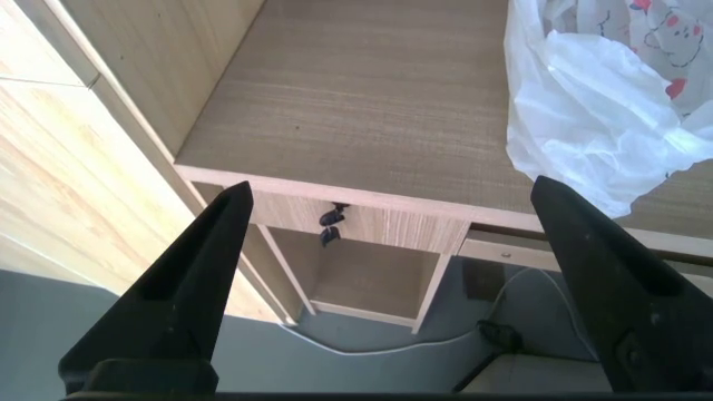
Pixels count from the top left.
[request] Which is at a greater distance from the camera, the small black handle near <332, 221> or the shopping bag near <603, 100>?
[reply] small black handle
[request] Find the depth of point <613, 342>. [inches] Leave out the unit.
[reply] 3.4
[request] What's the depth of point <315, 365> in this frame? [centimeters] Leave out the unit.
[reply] 87.9
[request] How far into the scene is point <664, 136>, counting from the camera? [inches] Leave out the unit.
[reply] 9.6
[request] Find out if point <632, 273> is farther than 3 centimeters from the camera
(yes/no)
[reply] Yes.
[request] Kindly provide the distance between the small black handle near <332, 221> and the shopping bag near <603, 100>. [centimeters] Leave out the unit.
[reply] 25.7
